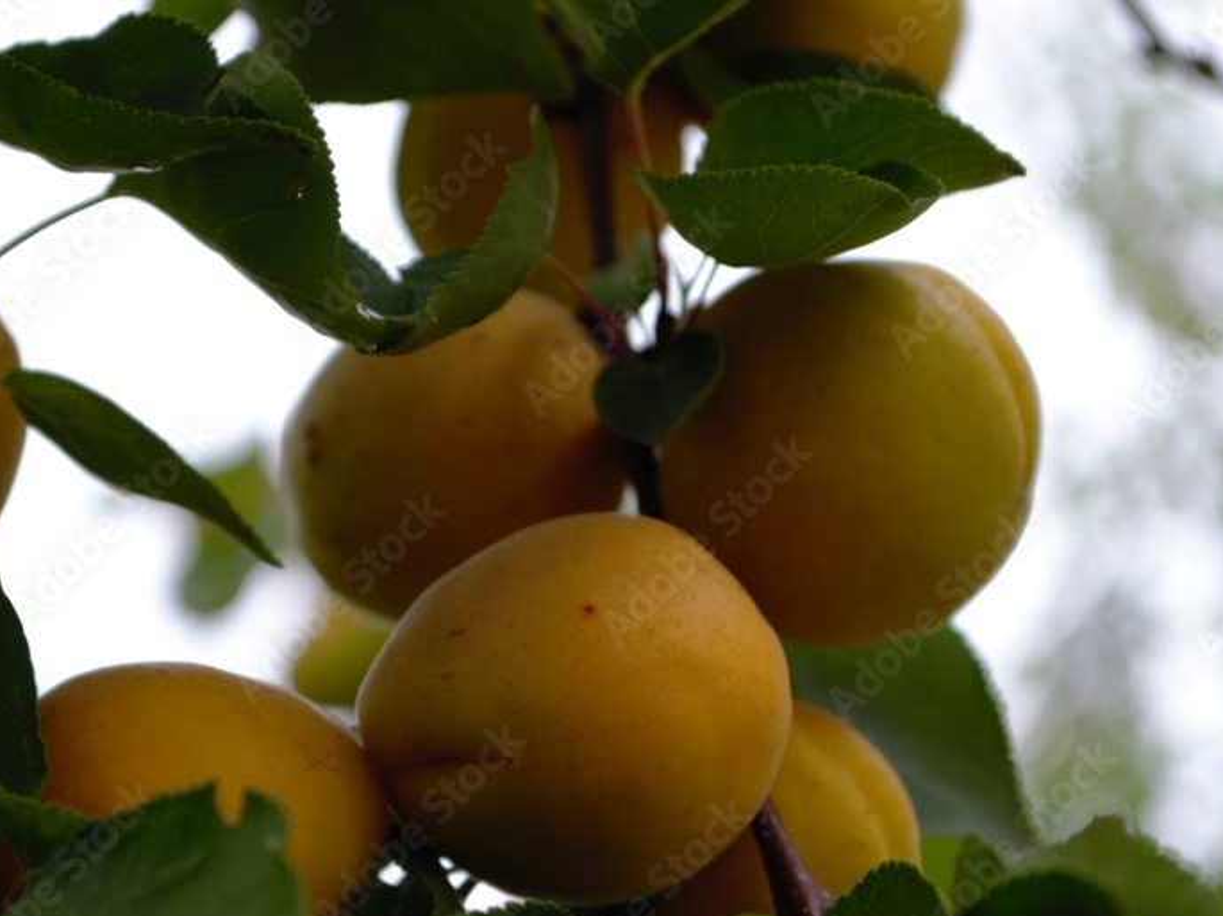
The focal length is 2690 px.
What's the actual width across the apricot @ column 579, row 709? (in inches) 2 in
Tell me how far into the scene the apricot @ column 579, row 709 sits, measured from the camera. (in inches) 12 in
